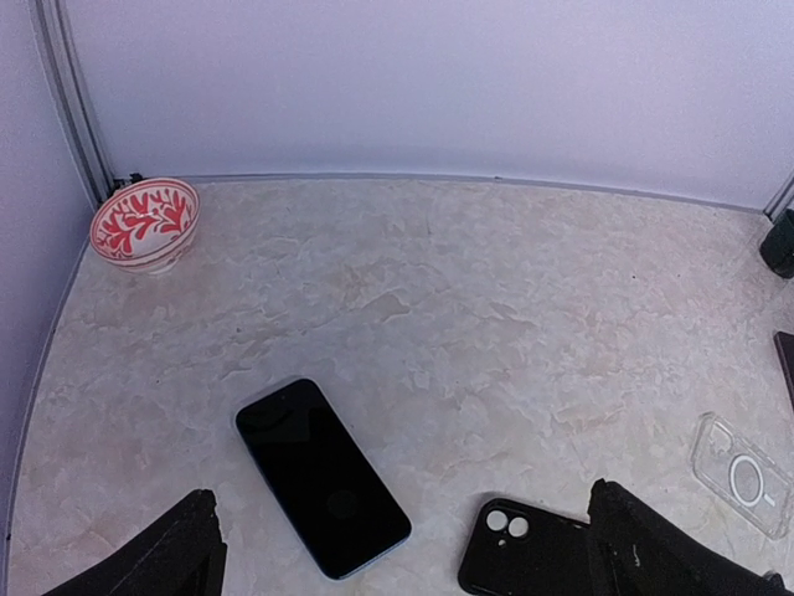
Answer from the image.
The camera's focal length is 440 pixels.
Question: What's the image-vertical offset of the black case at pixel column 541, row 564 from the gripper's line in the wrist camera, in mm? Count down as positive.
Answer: 206

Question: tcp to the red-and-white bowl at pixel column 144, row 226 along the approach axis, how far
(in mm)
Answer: 337

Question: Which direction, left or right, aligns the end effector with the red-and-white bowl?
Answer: left

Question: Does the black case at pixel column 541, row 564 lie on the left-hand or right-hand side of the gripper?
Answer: right

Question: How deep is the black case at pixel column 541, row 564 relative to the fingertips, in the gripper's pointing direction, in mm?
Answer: 94

